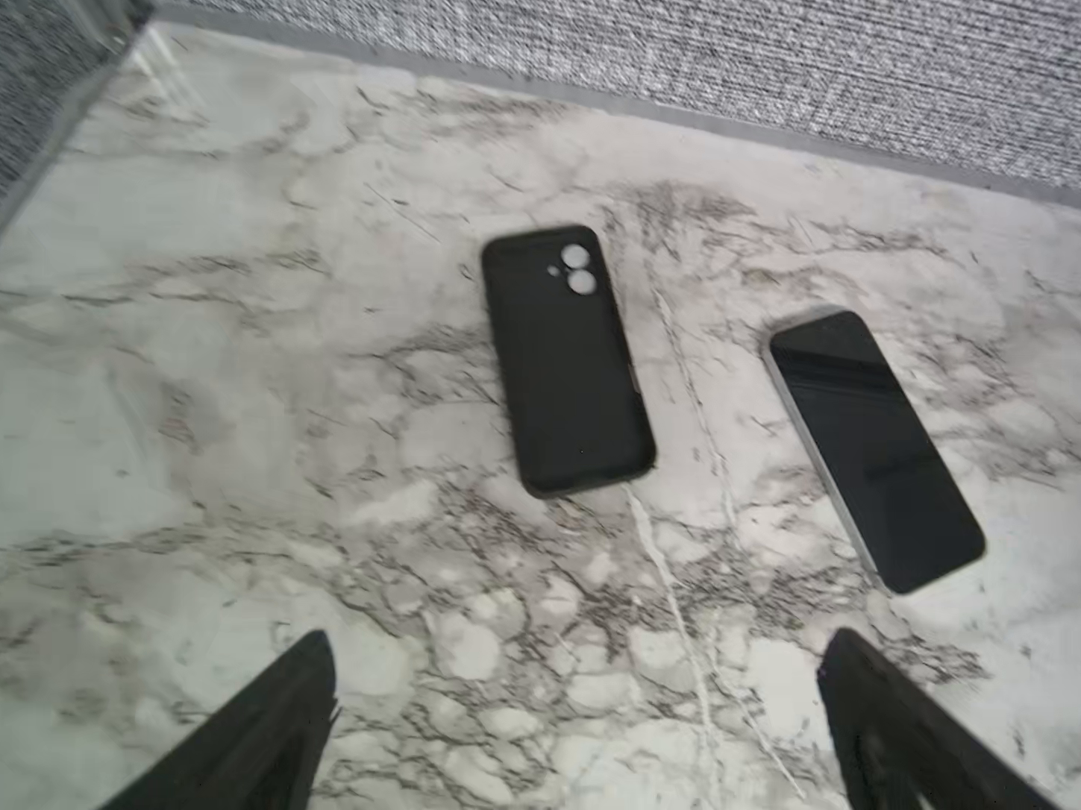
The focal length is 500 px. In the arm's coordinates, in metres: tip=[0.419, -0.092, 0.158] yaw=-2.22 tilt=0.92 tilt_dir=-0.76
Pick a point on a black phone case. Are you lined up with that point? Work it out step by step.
Black phone case: pixel (564, 361)
Going straight down, the gripper lands at: (522, 643)
Error right in the picture: about 0.019 m
Error up in the picture: about 0.132 m
Picture right, in the arm's axes = (cos(yaw), sin(yaw)) = (cos(-2.22), sin(-2.22)) = (-0.605, -0.797)
Picture up, in the arm's axes = (-sin(yaw), cos(yaw)) = (0.797, -0.605)
Move = error right * picture right + error up * picture up = 0.019 * (-0.605, -0.797) + 0.132 * (0.797, -0.605) = (0.094, -0.095) m
New position = tip + move = (0.419, -0.092) + (0.094, -0.095) = (0.513, -0.187) m
Distance to move = sqrt(0.094^2 + (-0.095)^2) = 0.134 m
Lined up (within 0.02 m)? 0.134 >= 0.02, so no
